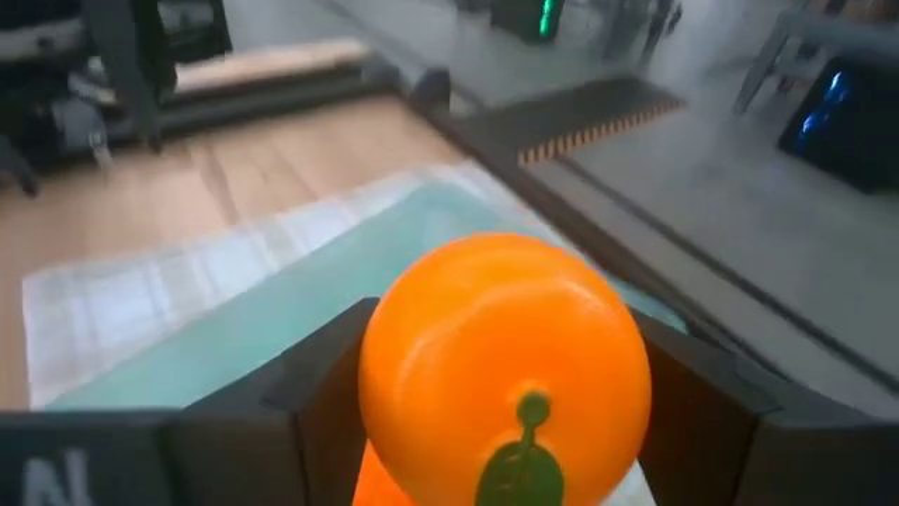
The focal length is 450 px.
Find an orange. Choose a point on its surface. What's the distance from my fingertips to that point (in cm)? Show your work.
Where the fingertips would meet: at (492, 325), depth ≈ 10.9 cm
Orange: at (503, 366), depth ≈ 6.7 cm
Ahead = object depth - fingertip depth = 6.7 - 10.9 = -4.2 cm
Right of the fingertips ≈ -0.2 cm
Down from the fingertips ≈ -0.1 cm
Total distance = √(ahead² + right² + down²) = √((-4.2)² + (-0.2)² + (-0.1)²) = 4.2 cm
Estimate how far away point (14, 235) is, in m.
0.340
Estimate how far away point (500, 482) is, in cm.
6.6
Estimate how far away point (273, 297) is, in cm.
24.7
